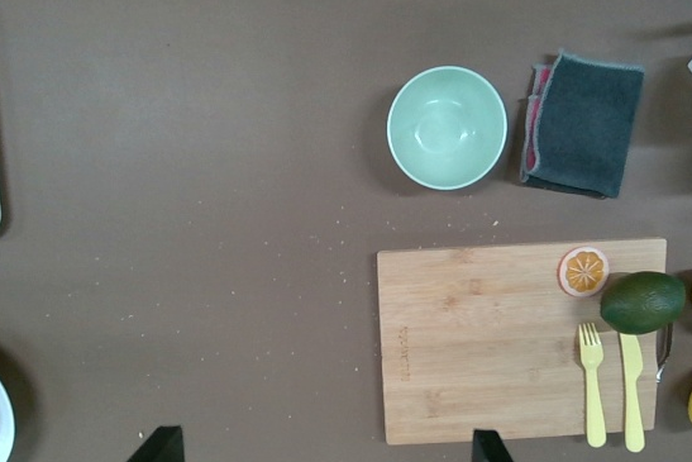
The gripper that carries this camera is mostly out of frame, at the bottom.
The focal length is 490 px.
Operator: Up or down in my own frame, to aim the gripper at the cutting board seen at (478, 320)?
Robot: Down.
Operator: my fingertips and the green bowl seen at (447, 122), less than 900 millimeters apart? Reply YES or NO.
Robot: YES.
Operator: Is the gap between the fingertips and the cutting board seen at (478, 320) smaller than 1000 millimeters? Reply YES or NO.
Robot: YES.
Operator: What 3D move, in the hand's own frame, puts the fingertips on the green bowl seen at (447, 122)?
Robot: Right 102 millimeters, up 167 millimeters, forward 379 millimeters.
